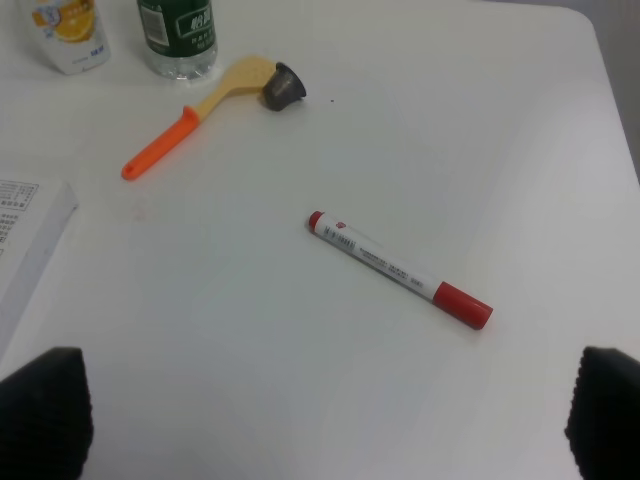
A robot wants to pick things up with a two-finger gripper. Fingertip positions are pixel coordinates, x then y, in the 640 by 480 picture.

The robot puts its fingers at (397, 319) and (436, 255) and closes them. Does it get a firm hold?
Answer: Yes

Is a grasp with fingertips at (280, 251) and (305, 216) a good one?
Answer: No

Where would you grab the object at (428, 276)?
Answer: [[379, 289], [405, 254]]

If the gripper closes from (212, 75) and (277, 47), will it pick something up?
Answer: No

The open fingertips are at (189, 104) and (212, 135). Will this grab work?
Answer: Yes

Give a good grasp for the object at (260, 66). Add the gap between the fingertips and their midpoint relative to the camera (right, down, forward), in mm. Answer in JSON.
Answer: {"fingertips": [[248, 110], [255, 52]], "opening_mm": 76, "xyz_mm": [-62, -142, 539]}

